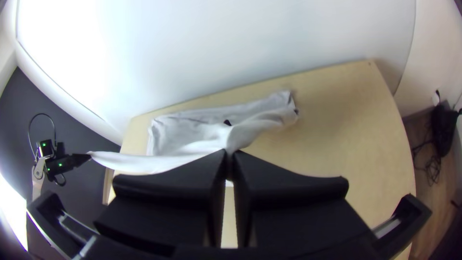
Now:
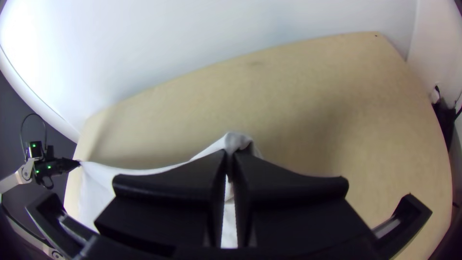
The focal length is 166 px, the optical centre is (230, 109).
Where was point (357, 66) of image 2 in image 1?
[350, 87]
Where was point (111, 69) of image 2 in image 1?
[171, 79]
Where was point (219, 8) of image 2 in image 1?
[263, 44]
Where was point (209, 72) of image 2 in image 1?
[254, 86]
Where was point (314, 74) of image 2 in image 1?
[323, 93]
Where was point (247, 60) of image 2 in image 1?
[281, 79]
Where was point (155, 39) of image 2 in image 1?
[214, 61]
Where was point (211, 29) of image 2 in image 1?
[256, 56]
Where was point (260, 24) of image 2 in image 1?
[289, 54]
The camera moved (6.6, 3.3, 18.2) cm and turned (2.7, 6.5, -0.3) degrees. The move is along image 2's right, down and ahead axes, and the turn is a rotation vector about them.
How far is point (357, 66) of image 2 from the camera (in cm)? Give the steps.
Match in image 1: (350, 87)
Lens distortion: too large to triangulate
Depth by eye ≈ 21.5 cm
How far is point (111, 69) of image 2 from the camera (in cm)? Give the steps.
Match in image 1: (171, 79)
Lens distortion: too large to triangulate
Depth by eye ≈ 39.9 cm
